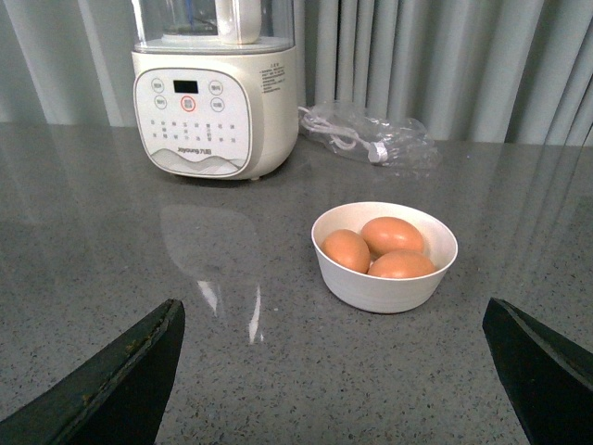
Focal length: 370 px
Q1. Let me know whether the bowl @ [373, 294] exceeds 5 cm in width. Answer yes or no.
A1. Yes

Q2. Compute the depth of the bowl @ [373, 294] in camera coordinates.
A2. 272 mm

